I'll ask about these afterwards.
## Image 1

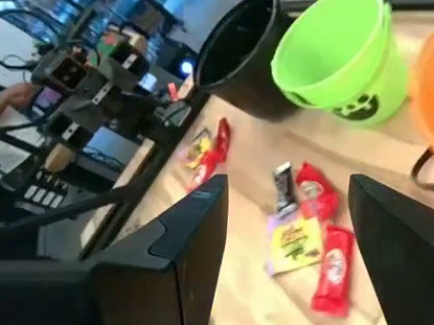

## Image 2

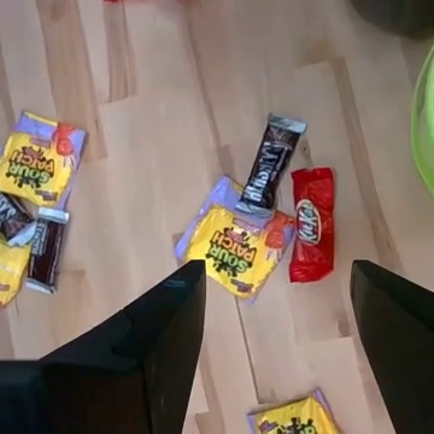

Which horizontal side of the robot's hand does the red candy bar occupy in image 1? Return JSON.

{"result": "right"}

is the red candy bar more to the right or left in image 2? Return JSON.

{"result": "right"}

